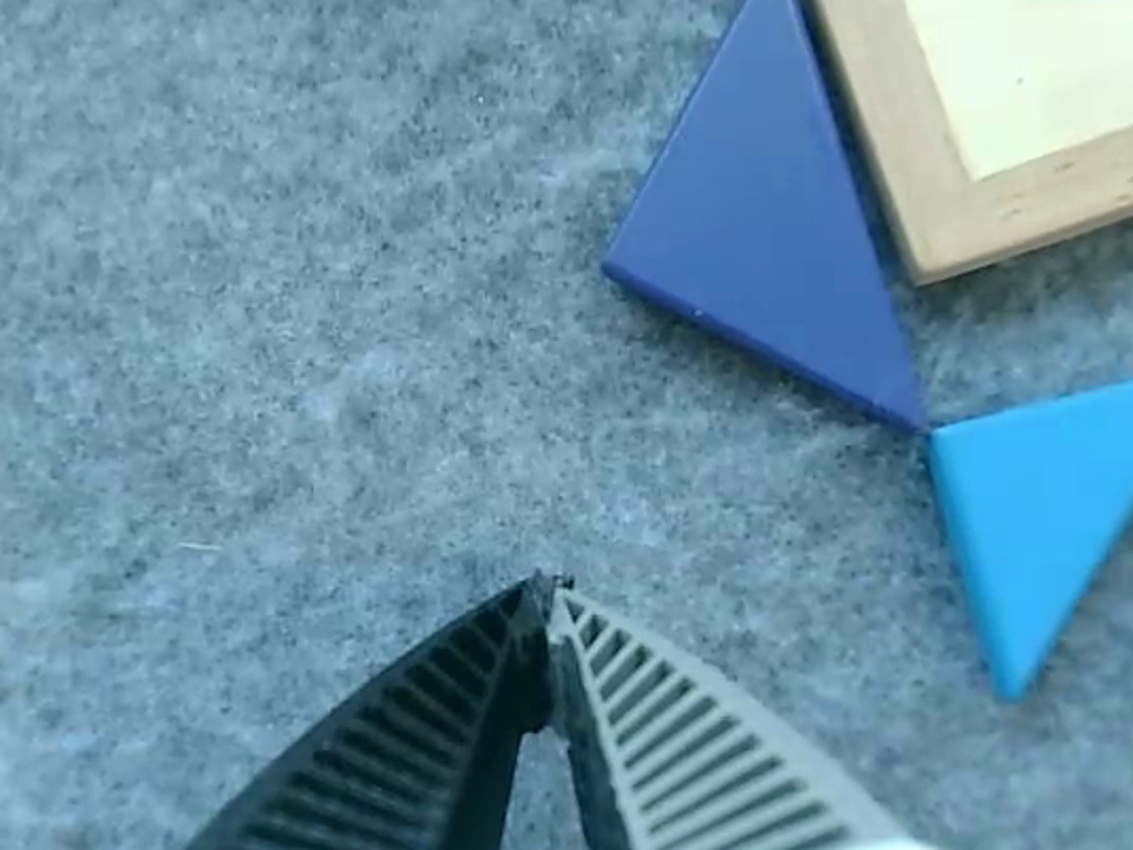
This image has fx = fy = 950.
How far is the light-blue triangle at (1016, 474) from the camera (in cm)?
10.7
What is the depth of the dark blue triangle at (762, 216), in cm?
11.9
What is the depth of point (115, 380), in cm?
14.6
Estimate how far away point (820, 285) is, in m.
0.120
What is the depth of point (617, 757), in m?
0.092
